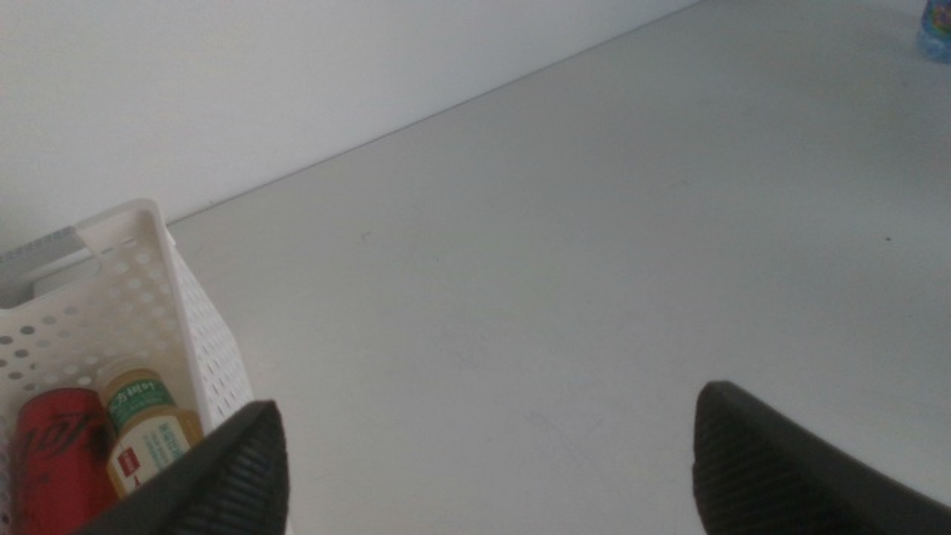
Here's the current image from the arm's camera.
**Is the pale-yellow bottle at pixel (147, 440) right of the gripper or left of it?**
left

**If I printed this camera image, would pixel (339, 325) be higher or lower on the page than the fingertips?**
higher

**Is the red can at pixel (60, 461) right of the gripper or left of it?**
left

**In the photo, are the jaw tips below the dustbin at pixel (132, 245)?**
yes

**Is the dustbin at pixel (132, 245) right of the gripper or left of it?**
left

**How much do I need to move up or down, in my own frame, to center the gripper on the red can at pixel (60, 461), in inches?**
7.4 down

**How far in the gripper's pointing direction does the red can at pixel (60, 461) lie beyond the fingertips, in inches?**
9.6

